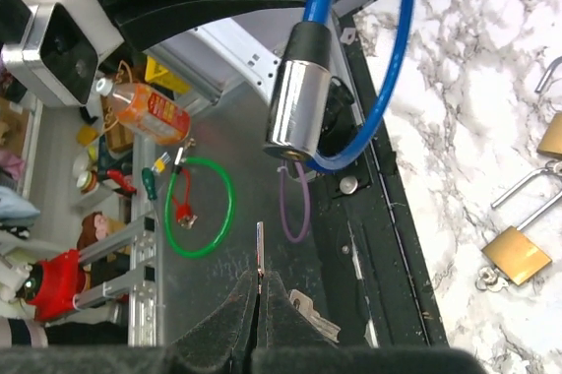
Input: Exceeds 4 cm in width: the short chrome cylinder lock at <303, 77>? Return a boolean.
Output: false
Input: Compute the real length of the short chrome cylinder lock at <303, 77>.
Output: approximately 6.1 cm
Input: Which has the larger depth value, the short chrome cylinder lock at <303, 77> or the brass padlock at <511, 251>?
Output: the brass padlock
